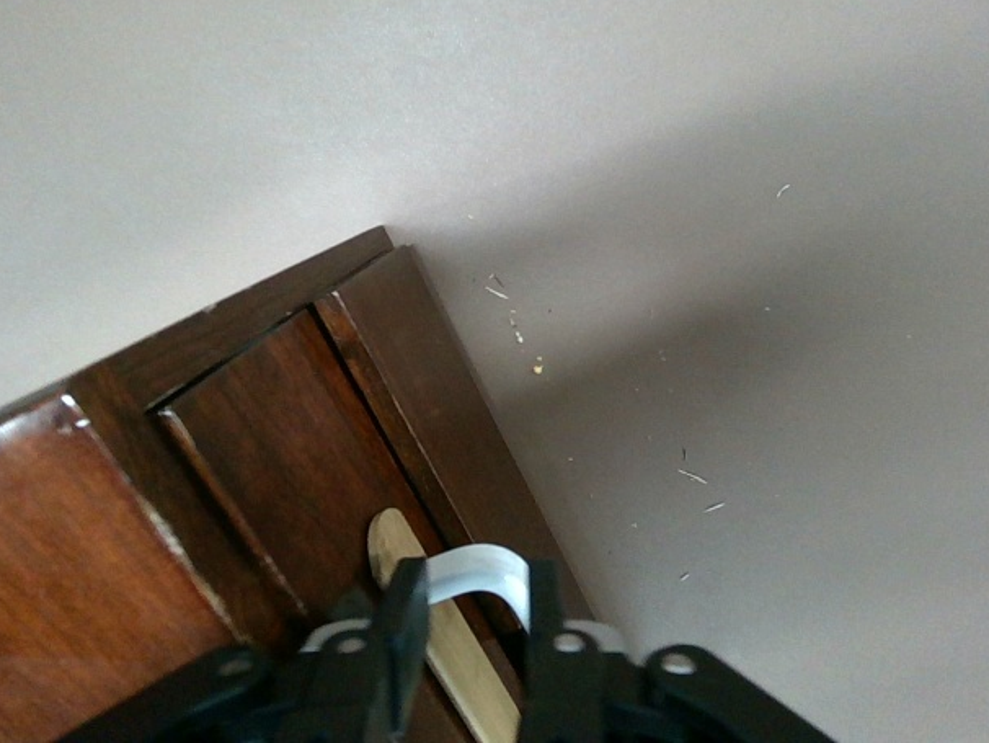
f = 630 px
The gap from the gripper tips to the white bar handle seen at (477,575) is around 0.8 centimetres.
